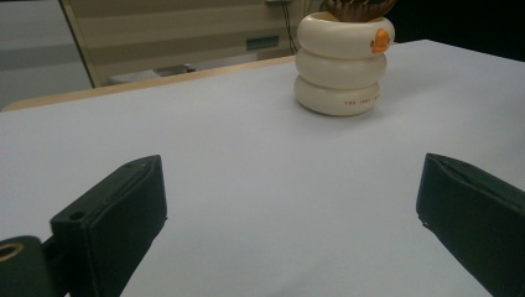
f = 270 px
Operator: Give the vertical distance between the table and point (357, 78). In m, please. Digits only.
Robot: 0.047
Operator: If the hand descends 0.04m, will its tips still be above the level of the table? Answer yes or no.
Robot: Yes
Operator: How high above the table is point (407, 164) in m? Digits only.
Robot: 0.000
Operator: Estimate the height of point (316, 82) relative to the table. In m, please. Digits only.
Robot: 0.038
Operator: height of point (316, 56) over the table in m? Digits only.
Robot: 0.066
